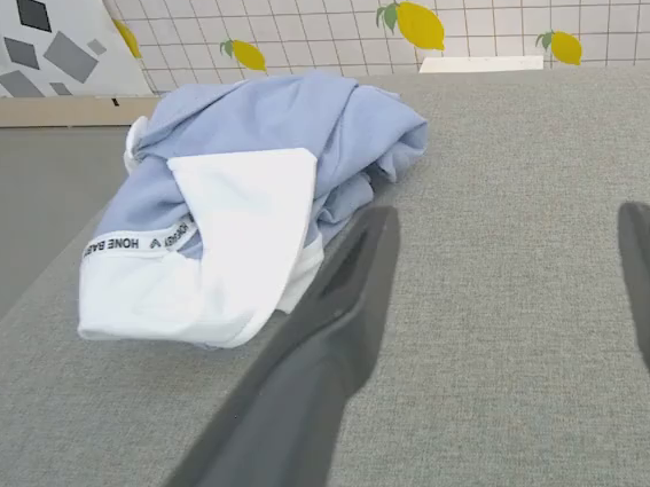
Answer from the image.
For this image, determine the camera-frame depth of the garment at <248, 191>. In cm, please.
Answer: The garment at <248, 191> lies at roughly 28.9 cm from the camera.
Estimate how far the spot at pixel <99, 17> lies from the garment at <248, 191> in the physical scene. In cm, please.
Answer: Measured in 3D, the distance from the garment at <248, 191> to the spot at pixel <99, 17> is 101.8 cm.
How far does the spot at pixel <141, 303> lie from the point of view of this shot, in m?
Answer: The spot at pixel <141, 303> is at a depth of 0.259 m.
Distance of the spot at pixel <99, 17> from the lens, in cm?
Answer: Seen from the camera, the spot at pixel <99, 17> lies at a depth of 114.5 cm.
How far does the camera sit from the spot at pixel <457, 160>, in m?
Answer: The camera sees the spot at pixel <457, 160> at a depth of 0.355 m.
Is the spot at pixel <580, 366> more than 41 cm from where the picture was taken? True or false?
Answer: False
